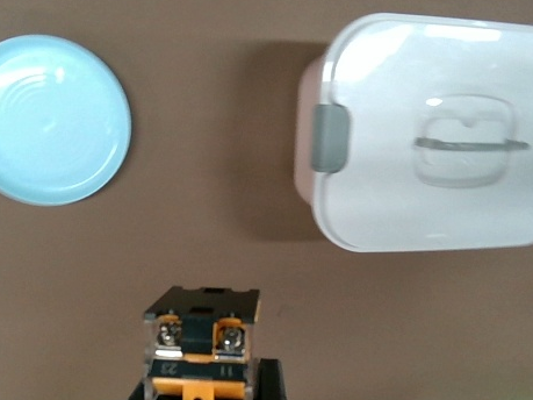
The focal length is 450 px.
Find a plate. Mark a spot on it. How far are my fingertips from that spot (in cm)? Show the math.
Where the fingertips would meet: pixel (213, 399), depth ≈ 16.4 cm
Plate: pixel (43, 122), depth ≈ 51.8 cm
Forward = object depth - fingertip depth = 51.8 - 16.4 = 35.4 cm
Right of the fingertips ≈ -21.9 cm
Down from the fingertips ≈ -18.6 cm
Distance = √(forward² + right² + down²) = √(35.4² + (-21.9)² + (-18.6)²) = 45.6 cm
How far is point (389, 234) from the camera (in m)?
0.484
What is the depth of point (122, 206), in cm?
56.6
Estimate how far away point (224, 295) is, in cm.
13.9
